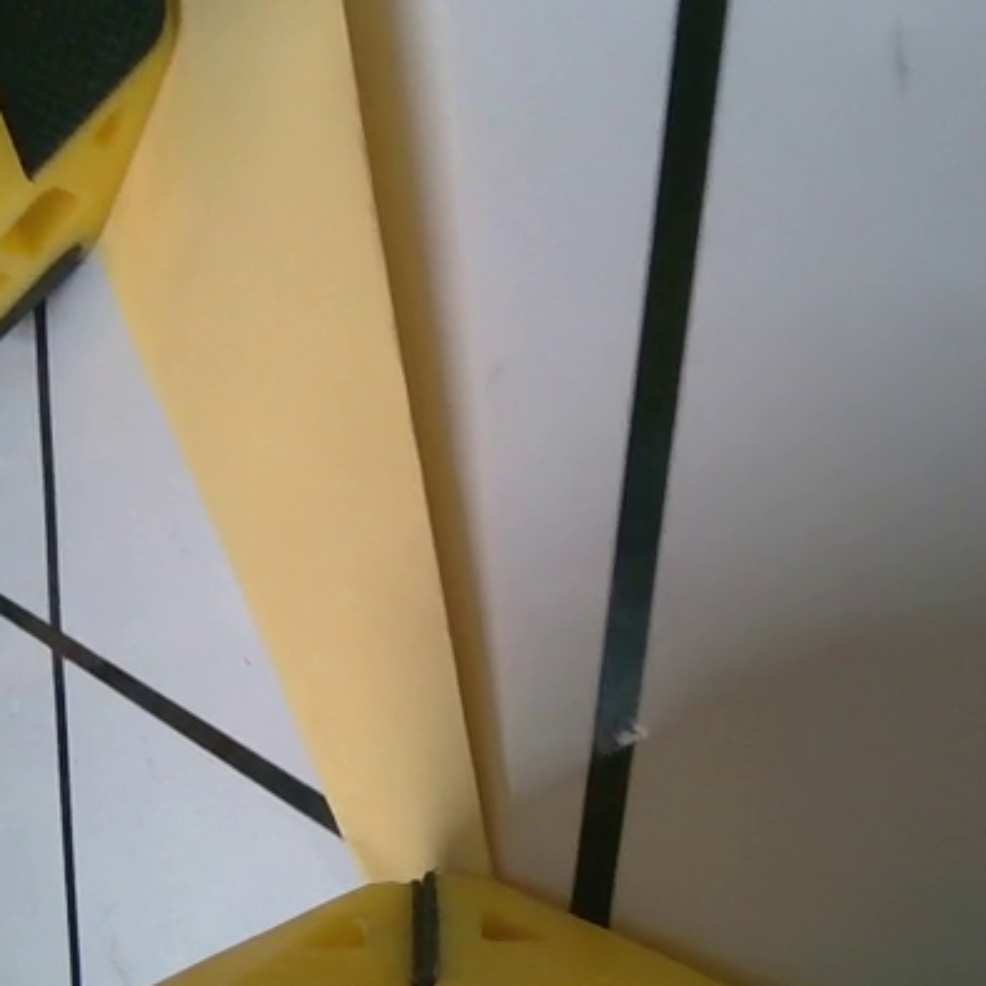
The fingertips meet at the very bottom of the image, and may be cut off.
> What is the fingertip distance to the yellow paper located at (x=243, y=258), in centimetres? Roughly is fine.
Around 7 centimetres to the yellow paper located at (x=243, y=258).
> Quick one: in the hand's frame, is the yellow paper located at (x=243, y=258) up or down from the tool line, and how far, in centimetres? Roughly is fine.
For the arm to point straight at the yellow paper located at (x=243, y=258), its up/down shift in gripper coordinates is 6 centimetres up.
